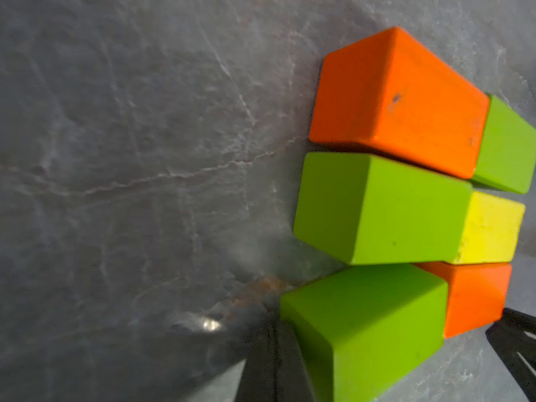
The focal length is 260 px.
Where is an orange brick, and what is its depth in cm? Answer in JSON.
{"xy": [398, 106], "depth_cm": 7.2}
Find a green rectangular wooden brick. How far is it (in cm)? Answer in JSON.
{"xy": [510, 141], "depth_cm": 10.9}
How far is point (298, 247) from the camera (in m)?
0.10
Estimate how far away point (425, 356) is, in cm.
9.9
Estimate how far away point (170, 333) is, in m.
0.08
